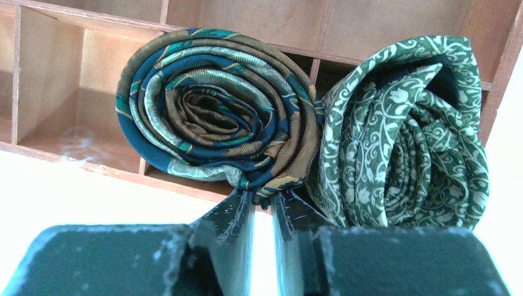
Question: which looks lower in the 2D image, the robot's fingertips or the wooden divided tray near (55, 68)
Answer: the robot's fingertips

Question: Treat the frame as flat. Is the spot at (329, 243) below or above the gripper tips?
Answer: below

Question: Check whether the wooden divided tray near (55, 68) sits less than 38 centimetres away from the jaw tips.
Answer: yes

